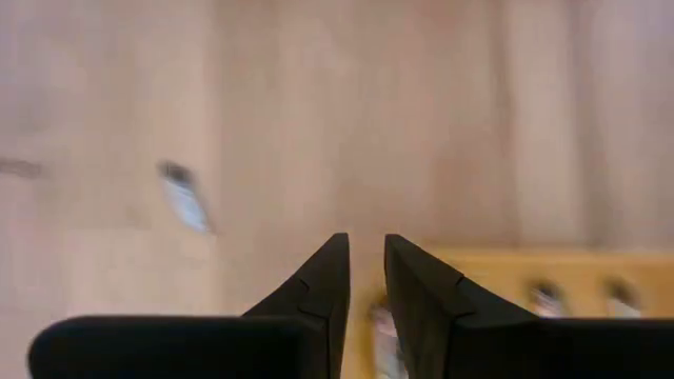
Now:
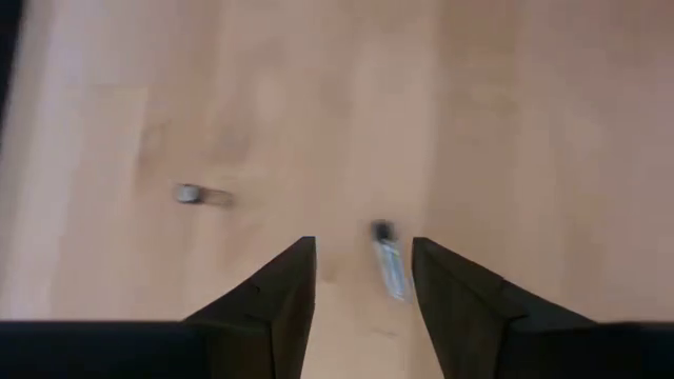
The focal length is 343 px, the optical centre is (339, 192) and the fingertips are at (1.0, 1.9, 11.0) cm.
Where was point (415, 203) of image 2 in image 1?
[200, 149]
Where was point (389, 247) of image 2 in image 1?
[181, 188]
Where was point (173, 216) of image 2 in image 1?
out of view
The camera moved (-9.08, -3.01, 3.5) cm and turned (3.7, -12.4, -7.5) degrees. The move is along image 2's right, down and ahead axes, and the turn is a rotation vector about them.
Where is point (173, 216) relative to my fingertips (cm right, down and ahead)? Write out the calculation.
Match in image 1: out of view, so can't triangulate
Estimated depth ≈ 21.7 cm
Right of the camera = (x - centre x) * depth / focal length = (173 - 339) * 21.7 / 343 = -10.5 cm
Down from the camera = (y - centre y) * depth / focal length = (216 - 192) * 21.7 / 343 = 1.5 cm
From the fingertips = (right, down, depth) - fingertips = (-10.5, 1.5, 21.7) - (1.0, 1.9, 11.0) = (-11.5, -0.4, 10.7) cm
Between the fingers? no
